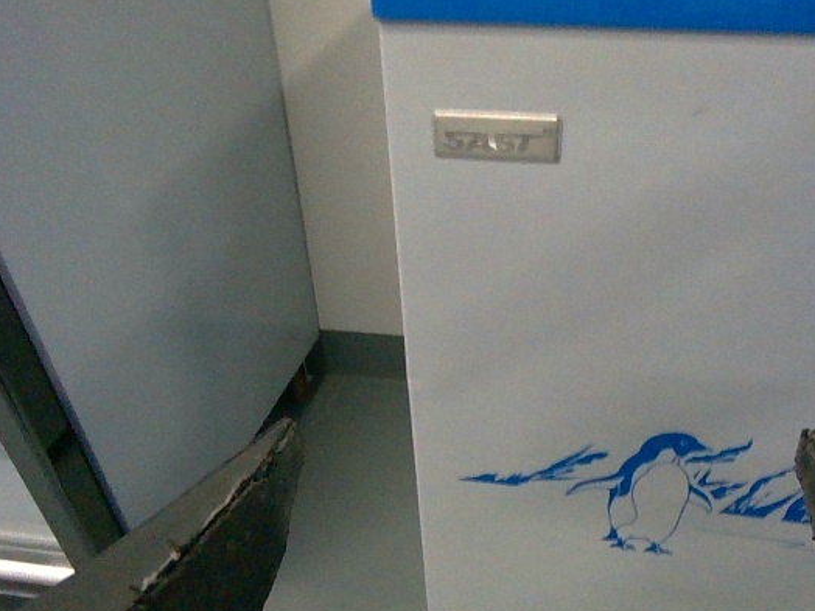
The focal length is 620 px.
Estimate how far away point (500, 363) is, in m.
0.42
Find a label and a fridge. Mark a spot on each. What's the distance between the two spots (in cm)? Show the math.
Label: at (467, 136), depth ≈ 34.5 cm
Fridge: at (691, 160), depth ≈ 33.0 cm
Offset across the image ≈ 12.1 cm
Depth offset = 34.5 - 33.0 = 1.5 cm
Distance = √(offset across the image² + depth offset²) = √(12.1² + 1.5²) = 12.2 cm
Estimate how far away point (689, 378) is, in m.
0.40
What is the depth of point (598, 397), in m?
0.42
